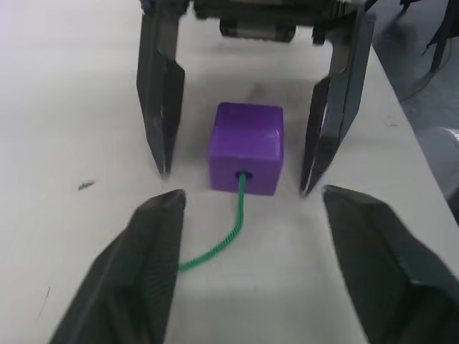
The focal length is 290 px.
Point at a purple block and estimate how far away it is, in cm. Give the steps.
Position in the image: (247, 147)
Endpoints: (209, 145), (283, 151)
Size in pixels = √((283 - 209)² + (151 - 145)²) = 74 px
Real size ≈ 2.8 cm
Distance = focal length · real size / size in pixels = 290 · 2.8 / 74 = 11.0 cm
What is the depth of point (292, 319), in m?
0.089
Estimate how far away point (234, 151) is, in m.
0.106
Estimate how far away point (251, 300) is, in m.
0.095
